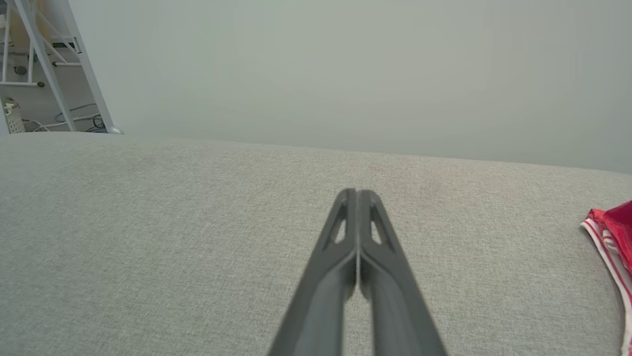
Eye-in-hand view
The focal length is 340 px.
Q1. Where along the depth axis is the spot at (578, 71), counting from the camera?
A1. 517 mm

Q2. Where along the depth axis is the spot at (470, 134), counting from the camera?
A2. 628 mm

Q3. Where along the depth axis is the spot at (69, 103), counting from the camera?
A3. 1847 mm

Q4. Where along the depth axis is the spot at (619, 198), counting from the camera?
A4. 352 mm

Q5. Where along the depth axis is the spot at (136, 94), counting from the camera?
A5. 804 mm

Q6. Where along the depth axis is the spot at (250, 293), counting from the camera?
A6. 263 mm

